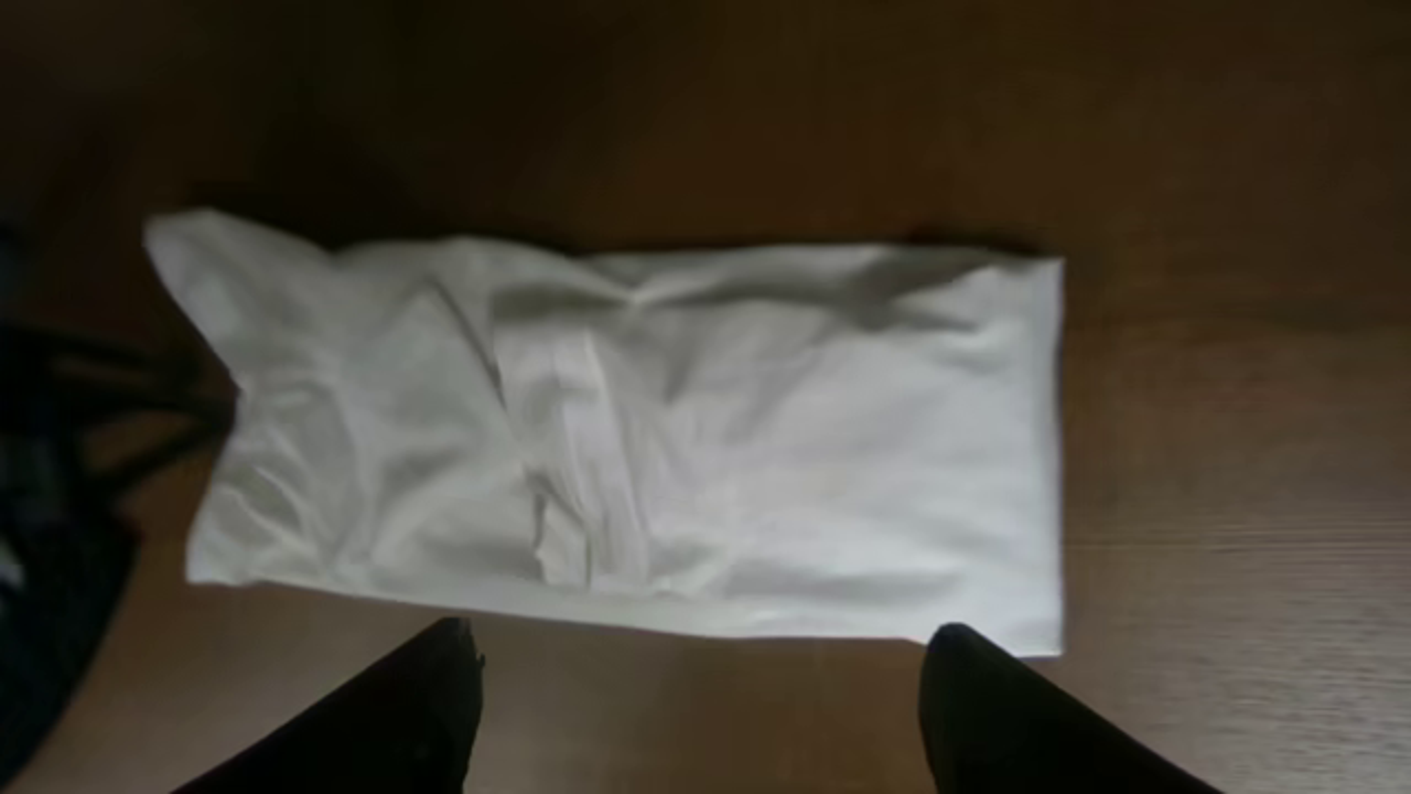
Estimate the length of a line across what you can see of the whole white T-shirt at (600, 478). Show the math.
Physical span ~ 17.3 cm
Endpoints: (594, 620), (612, 254)
Span in the image = sqrt((612 - 594)**2 + (620 - 254)**2) = 366 px
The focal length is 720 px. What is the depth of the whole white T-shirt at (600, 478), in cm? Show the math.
Depth = focal length * physical span / span in the image = 720 * 17.3 / 366 = 34.0 cm
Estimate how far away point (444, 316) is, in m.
0.360
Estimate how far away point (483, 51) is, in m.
0.344
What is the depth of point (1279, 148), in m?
0.246
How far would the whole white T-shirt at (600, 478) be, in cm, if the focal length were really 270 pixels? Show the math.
Depth = focal length * physical span / span in the image = 270 * 17.3 / 366 = 12.8 cm
